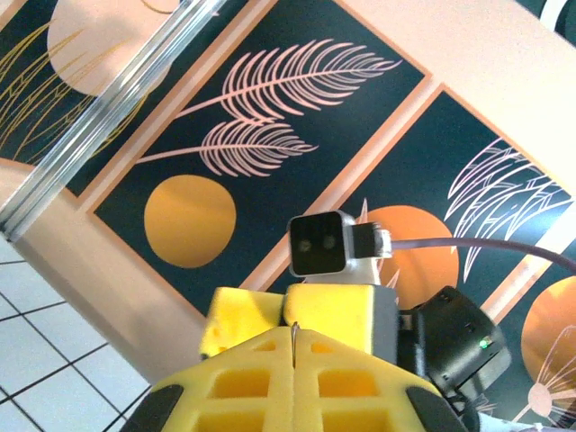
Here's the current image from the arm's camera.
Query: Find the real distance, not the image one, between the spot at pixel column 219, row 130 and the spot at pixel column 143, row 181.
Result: About 17.5cm.
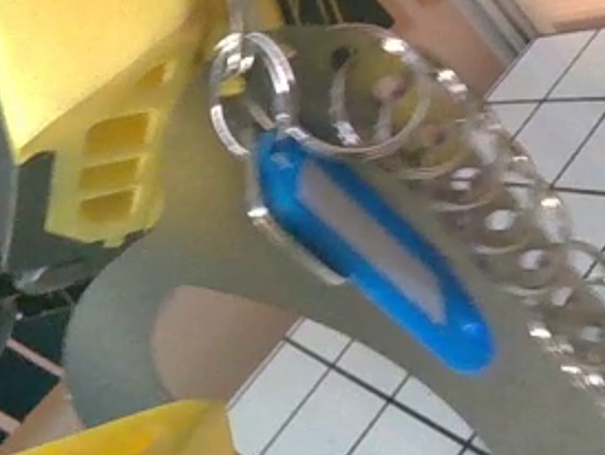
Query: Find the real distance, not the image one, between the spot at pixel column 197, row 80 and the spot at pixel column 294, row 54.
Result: About 1.6cm.
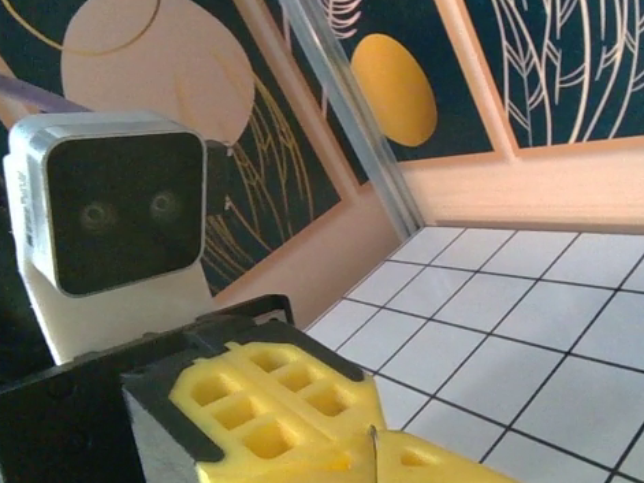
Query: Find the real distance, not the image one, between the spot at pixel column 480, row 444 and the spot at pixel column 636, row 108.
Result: About 38.0cm.
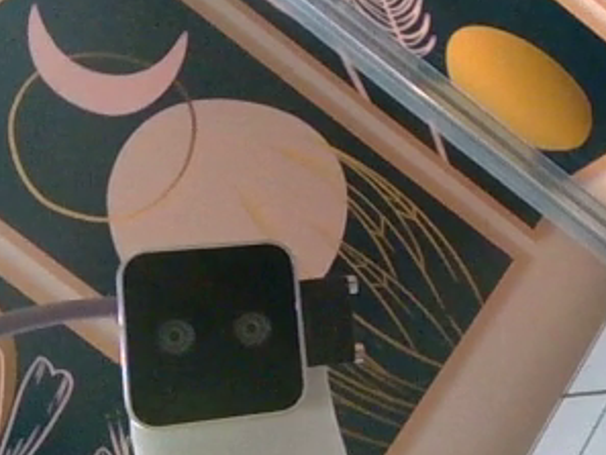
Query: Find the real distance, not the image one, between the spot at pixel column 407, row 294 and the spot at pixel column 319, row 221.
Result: About 12.5cm.
